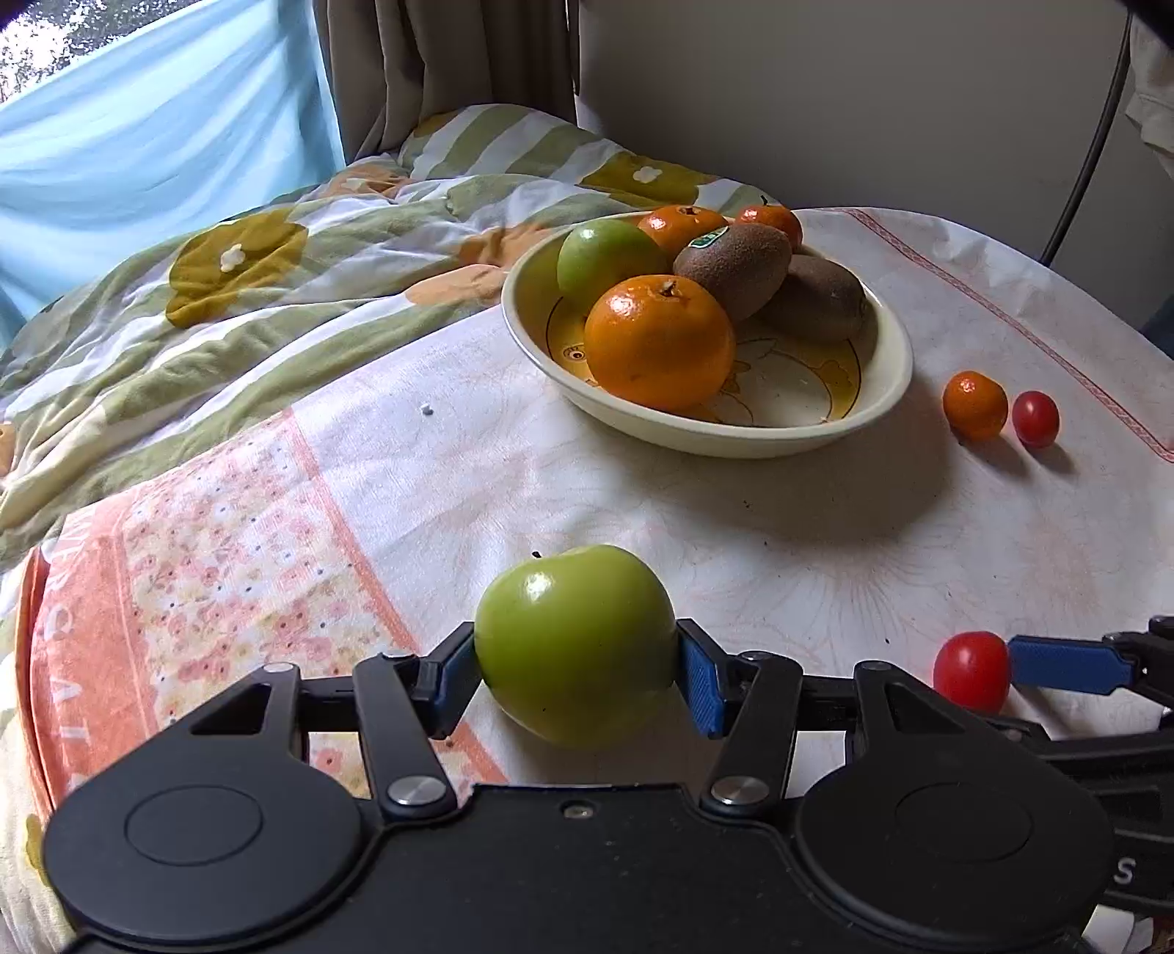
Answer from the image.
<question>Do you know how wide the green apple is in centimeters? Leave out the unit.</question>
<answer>4.7</answer>
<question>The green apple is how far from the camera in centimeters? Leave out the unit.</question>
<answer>11.6</answer>
